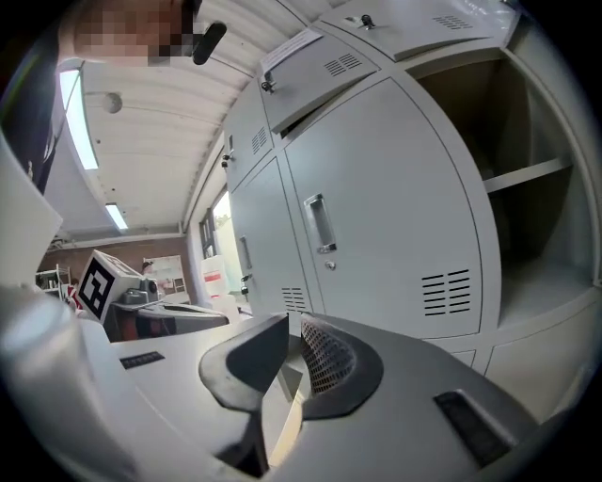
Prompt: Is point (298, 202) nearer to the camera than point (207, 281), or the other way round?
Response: point (298, 202)

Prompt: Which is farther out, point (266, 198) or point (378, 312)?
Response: point (266, 198)

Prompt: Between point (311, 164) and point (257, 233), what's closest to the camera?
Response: point (311, 164)

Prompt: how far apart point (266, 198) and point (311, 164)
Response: 15.1 centimetres

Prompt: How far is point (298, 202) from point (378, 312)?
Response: 25.0 centimetres

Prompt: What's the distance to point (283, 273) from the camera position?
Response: 33.9 centimetres

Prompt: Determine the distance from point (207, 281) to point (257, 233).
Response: 141.7 centimetres

